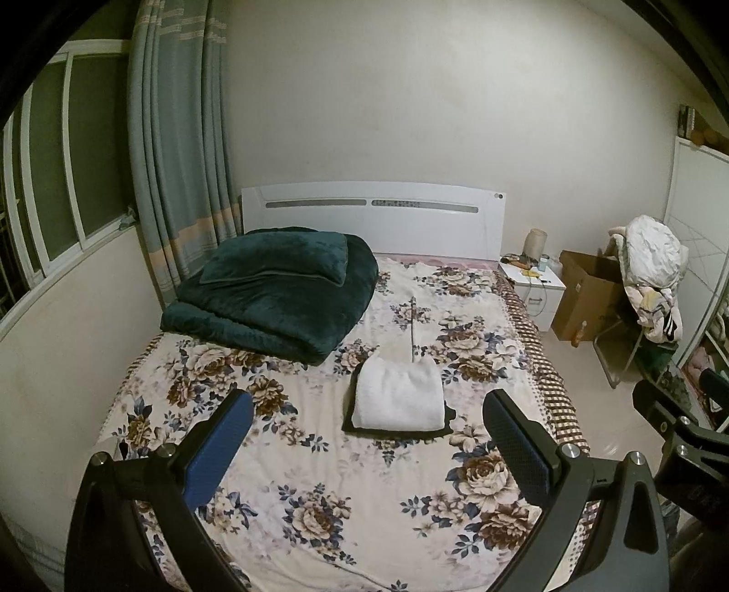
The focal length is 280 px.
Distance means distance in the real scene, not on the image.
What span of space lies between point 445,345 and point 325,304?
1.576 ft

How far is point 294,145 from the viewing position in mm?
1469

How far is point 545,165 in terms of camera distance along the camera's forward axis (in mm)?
1390

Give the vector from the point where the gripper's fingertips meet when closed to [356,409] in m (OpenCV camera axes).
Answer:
(-0.034, 0.228, 0.554)

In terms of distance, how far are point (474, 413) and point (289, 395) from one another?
0.57m

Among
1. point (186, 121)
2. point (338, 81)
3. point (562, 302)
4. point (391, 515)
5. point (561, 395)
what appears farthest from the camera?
point (562, 302)

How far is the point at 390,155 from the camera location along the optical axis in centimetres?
148.7

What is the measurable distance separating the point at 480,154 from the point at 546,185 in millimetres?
519

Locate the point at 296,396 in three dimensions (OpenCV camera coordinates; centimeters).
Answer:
(-22.7, 27.7, 82.1)

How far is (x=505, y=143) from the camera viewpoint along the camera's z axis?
1363mm

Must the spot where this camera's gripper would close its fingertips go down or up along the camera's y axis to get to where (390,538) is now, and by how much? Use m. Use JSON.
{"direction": "down", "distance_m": 0.483}

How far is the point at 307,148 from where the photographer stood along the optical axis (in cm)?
148.0

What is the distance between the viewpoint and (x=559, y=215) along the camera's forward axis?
61.20 inches

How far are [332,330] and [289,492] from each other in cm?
57.1

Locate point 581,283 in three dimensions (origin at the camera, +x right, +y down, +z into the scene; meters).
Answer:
(1.391, -0.159, 1.439)

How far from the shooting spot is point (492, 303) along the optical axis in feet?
4.17

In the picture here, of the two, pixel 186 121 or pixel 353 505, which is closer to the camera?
pixel 353 505

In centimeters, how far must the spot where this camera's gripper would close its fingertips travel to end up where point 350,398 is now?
73.7

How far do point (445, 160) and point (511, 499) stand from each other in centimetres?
168.1

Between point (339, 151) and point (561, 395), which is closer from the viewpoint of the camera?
point (561, 395)

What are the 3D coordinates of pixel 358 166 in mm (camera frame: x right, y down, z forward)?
(-69, -856, 1538)

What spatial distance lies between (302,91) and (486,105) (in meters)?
1.11

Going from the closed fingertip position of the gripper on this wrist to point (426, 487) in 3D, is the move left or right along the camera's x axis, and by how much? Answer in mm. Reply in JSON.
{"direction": "right", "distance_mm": 140}

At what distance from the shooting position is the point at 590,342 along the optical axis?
5.348 ft

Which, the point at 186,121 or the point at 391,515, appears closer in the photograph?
the point at 391,515

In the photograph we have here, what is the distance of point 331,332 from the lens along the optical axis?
3.197 ft

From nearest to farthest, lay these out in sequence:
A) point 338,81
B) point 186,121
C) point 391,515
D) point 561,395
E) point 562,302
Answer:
point 391,515
point 561,395
point 186,121
point 338,81
point 562,302
